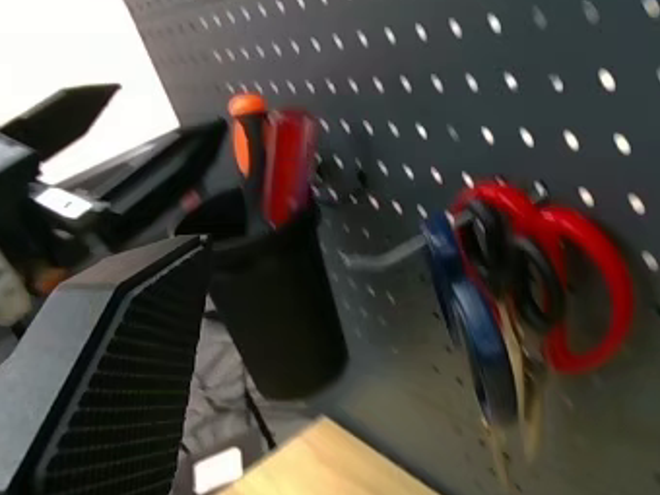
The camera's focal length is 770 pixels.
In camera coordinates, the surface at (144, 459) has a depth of 8.2cm.
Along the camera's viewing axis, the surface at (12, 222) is 31.0cm out.
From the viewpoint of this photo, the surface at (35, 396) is 6.8cm away.
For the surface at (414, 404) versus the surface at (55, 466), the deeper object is the surface at (414, 404).
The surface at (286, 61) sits 43.0cm from the camera.
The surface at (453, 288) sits 30.2cm from the camera.
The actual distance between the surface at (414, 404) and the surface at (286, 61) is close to 25.5cm.
